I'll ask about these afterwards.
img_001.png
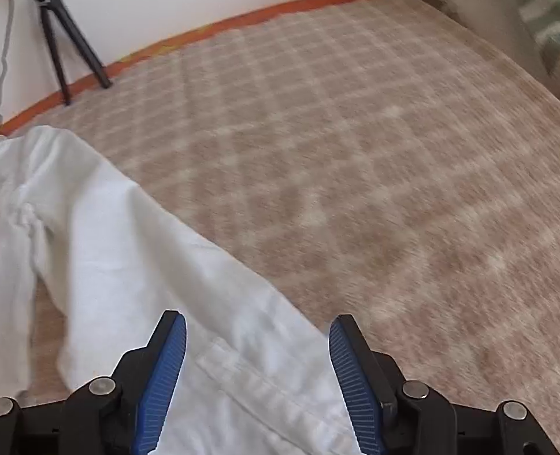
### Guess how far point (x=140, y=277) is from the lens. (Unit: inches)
About 8.8 inches

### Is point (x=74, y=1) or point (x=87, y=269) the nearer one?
Point (x=87, y=269)

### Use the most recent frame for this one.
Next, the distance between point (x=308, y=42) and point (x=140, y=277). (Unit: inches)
About 12.7 inches

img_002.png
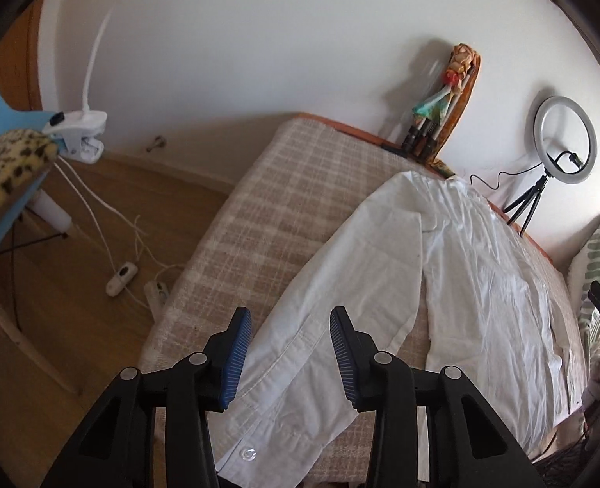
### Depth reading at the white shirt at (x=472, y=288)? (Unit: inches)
About 9.9 inches

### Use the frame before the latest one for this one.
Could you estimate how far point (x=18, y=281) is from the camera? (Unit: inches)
About 9.3 inches

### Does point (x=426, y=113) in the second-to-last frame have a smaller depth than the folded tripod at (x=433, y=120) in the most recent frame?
Yes

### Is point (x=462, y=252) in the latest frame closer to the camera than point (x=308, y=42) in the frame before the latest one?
Yes

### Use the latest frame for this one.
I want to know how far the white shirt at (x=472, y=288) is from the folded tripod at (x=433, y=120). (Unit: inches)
About 15.1 inches

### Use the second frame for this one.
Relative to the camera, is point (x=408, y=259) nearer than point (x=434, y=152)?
Yes

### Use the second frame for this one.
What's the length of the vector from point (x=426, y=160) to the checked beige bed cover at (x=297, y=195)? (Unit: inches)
About 15.6 inches

